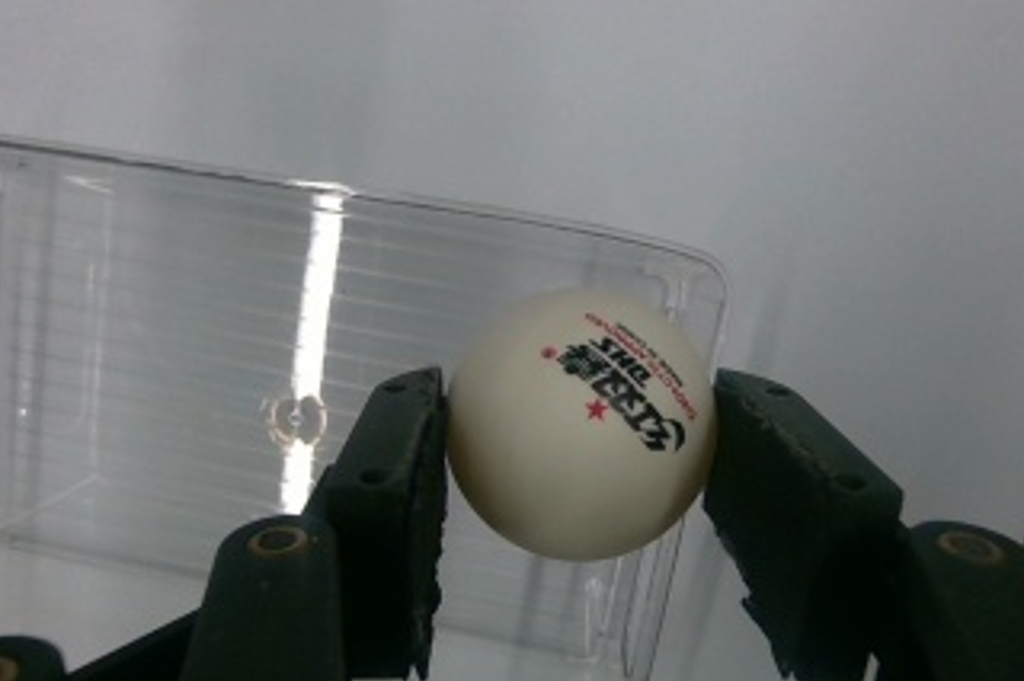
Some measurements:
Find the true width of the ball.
It's about 0.034 m across.
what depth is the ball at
0.082 m.
